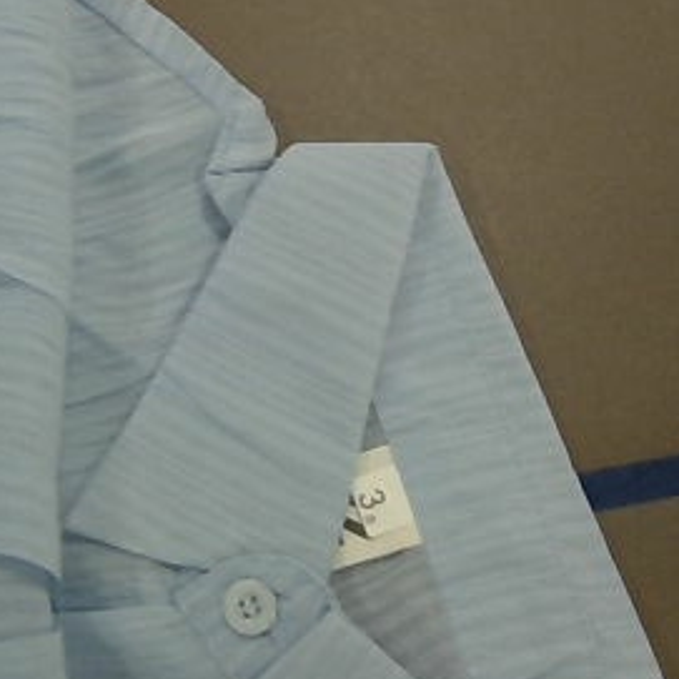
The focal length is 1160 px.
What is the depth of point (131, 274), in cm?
30.4
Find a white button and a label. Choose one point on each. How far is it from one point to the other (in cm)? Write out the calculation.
White button: pixel (249, 600), depth ≈ 26.3 cm
Label: pixel (377, 529), depth ≈ 27.1 cm
Difference in the image plane ≈ 3.4 cm
Depth difference = 27.1 - 26.3 = 0.8 cm
Distance = √(difference in the image plane² + depth difference²) = √(3.4² + 0.8²) = 3.5 cm
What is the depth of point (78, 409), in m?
0.29
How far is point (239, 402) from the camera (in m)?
0.28
